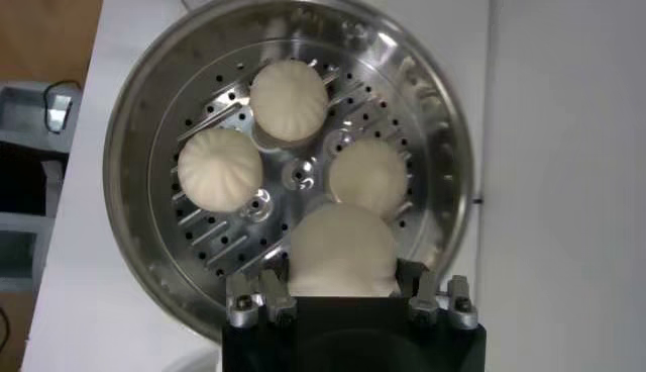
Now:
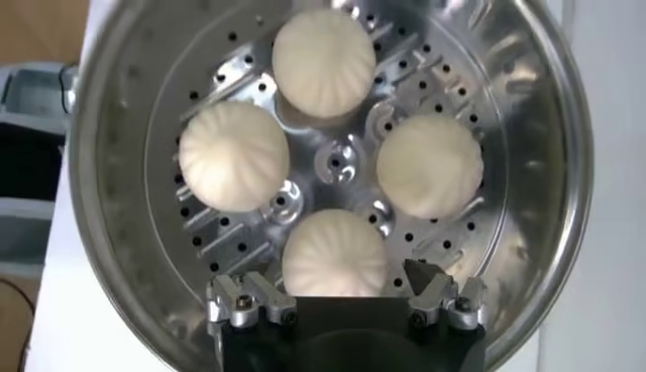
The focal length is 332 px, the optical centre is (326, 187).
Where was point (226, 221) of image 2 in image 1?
[212, 220]
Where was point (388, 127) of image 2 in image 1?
[338, 148]
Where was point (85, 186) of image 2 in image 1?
[111, 190]
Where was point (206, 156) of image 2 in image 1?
[200, 170]
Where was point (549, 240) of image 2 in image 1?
[448, 229]
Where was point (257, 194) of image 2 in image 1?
[239, 199]
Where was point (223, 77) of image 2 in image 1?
[211, 108]
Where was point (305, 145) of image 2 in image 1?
[274, 161]
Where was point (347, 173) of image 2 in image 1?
[307, 182]
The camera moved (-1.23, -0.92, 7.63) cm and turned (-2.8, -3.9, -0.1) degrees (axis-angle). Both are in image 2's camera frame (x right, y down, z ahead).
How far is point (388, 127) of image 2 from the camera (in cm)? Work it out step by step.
In image 1: (338, 148)
Lens distortion: small
Corrected for the turn = (338, 148) rotated by (2.8, 3.9, 0.1) degrees = (361, 131)
Shift in x = 361 - 388 = -27 px
Pixels from centre = 361 - 326 = 35 px
Depth = (focal length · move right - pixels from centre · move ahead) / shift = (332 · (-1.23) - 35 · 7.63) / (-27) = (-408.36 - 267.05) / (-27) = -675.41 / (-27) = 25.0 cm
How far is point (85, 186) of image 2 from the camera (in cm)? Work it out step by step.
In image 1: (111, 190)
Lens distortion: small
Corrected for the turn = (111, 190) rotated by (2.8, 3.9, 0.1) degrees = (142, 174)
Shift in x = 142 - 85 = 57 px
Pixels from centre = 142 - 326 = -184 px
Depth = (focal length · move right - pixels from centre · move ahead) / shift = (332 · (-1.23) - (-184) · 7.63) / 57 = (-408.36 - (-1403.92)) / 57 = 995.56 / 57 = 17.5 cm
